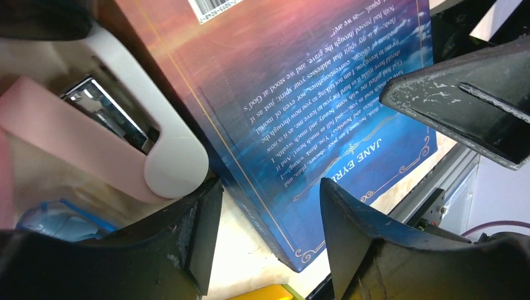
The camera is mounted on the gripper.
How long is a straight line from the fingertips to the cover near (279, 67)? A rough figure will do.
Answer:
6 centimetres
